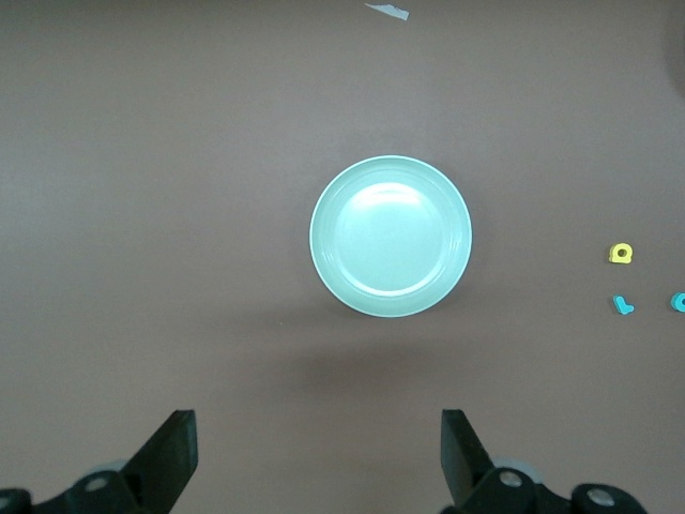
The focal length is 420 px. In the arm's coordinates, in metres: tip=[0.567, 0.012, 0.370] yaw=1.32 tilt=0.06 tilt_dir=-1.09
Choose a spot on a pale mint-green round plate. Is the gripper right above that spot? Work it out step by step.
Pale mint-green round plate: pixel (391, 222)
Where the gripper would land: (351, 272)
Offset right in the picture ≈ 0.050 m
Offset up in the picture ≈ 0.062 m
Picture right, in the arm's axes = (cos(yaw), sin(yaw)) = (cos(1.32), sin(1.32)) = (0.248, 0.969)
Picture up, in the arm's axes = (-sin(yaw), cos(yaw)) = (-0.969, 0.248)
Move = offset right · picture right + offset up · picture up = 0.050 · (0.248, 0.969) + 0.062 · (-0.969, 0.248) = (-0.048, 0.064) m
New position = tip + move = (0.567, 0.012) + (-0.048, 0.064) = (0.519, 0.076) m
Length of the move = √((-0.048)² + 0.064²) = 0.080 m
Lined up (within 0.02 m)? 0.080 ≥ 0.02, so no
